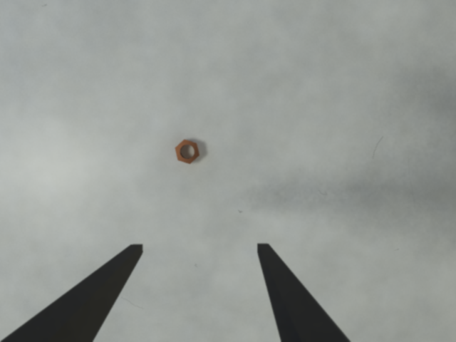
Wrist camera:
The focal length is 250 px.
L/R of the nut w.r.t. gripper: Left
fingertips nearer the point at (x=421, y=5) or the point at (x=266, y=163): The point at (x=266, y=163)
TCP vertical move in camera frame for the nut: Up
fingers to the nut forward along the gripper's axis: 74 millimeters
